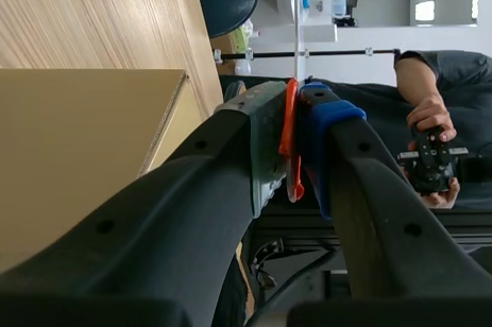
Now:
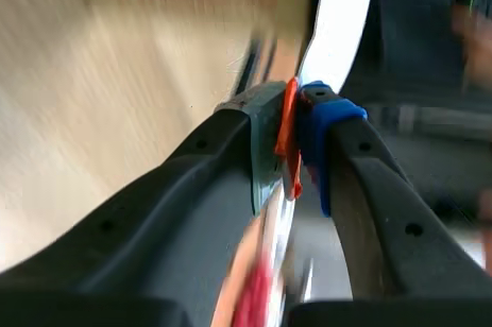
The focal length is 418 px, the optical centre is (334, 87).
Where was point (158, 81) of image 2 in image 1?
out of view
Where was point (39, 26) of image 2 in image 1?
out of view
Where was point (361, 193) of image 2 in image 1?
on the gripper
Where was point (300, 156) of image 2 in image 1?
on the gripper
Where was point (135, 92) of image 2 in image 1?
out of view
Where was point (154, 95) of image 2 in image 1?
out of view
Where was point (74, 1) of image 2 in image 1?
out of view
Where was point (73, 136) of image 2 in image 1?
out of view
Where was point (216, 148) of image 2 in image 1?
on the gripper
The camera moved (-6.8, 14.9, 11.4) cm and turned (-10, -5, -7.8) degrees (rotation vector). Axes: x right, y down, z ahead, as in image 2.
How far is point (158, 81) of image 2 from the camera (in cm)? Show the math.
In image 1: out of view, so can't triangulate
Depth ≈ 24.9 cm
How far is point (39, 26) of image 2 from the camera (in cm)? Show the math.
In image 1: out of view, so can't triangulate
Depth ≈ 15.5 cm
